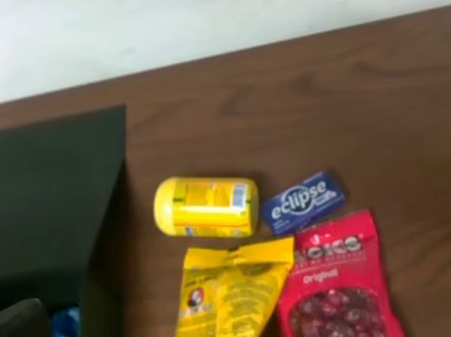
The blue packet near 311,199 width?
~41 millimeters
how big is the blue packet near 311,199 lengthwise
~76 millimeters
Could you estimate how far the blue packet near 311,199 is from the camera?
~473 millimeters
